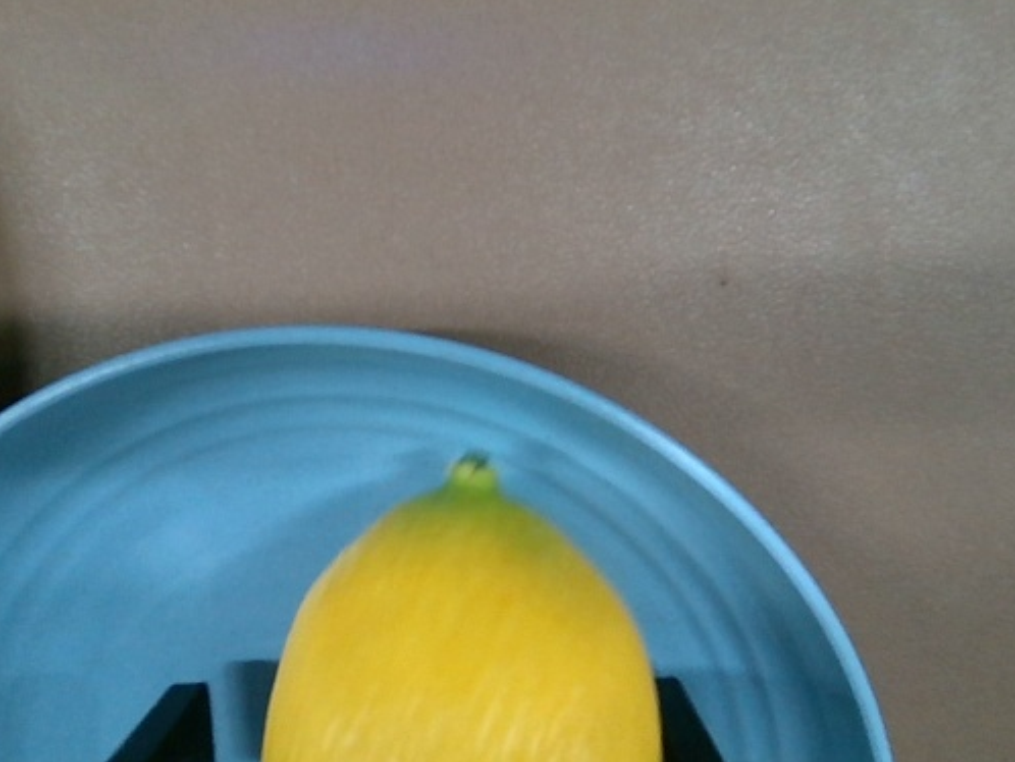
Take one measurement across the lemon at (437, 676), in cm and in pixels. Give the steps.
Real size: about 5.2 cm
Edge pixels: (278, 676), (653, 676)
Size in pixels = 653 - 278 = 375 px
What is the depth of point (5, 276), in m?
0.149
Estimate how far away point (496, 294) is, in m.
0.147
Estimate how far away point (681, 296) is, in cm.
14.6
